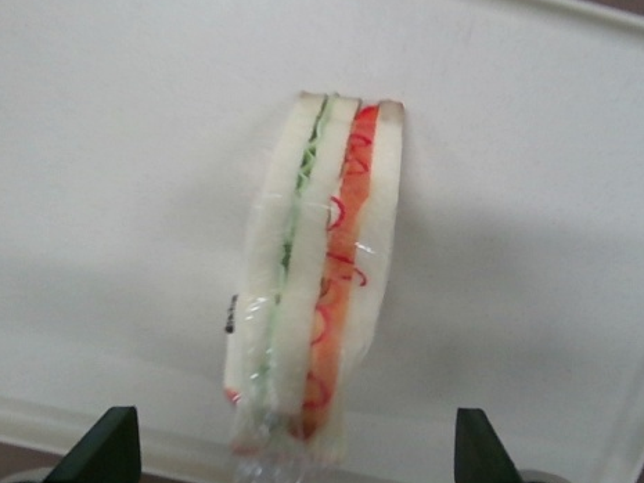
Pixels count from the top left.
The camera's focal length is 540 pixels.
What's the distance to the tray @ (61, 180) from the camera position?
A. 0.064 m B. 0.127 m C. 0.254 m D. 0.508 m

C

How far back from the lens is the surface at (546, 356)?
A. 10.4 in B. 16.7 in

A

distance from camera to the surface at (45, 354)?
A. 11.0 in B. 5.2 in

A

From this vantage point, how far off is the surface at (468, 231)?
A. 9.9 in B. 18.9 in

A

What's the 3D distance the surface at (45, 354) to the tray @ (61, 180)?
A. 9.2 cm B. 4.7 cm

A

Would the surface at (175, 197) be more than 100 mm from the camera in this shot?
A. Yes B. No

A

